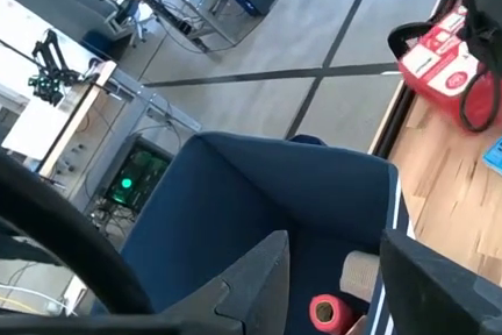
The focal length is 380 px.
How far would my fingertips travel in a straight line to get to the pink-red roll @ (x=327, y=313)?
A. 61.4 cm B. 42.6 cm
B

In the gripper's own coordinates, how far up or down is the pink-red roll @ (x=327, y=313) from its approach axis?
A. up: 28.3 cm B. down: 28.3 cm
B

